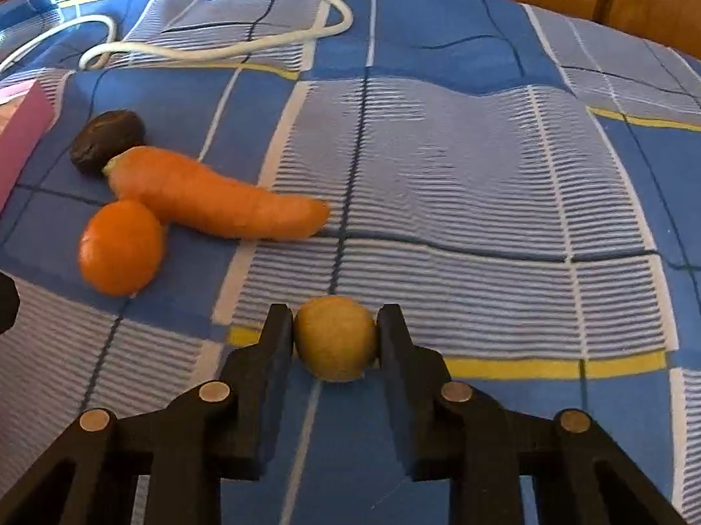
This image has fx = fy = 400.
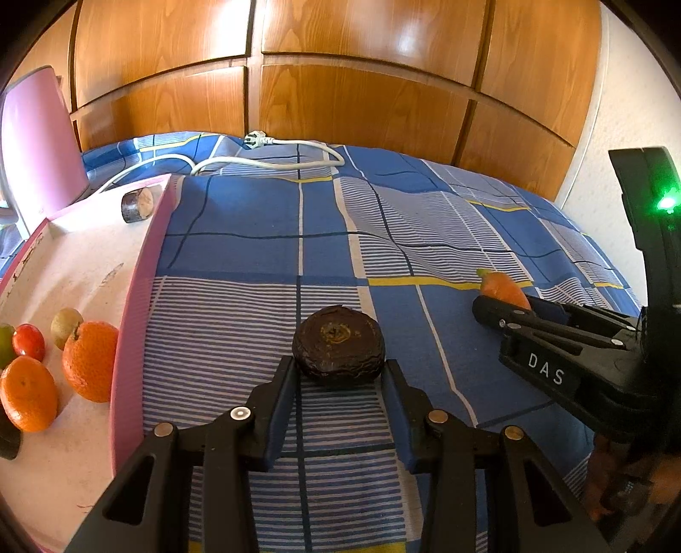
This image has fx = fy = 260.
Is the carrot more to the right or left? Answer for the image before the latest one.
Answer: left
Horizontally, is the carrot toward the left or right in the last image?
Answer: right
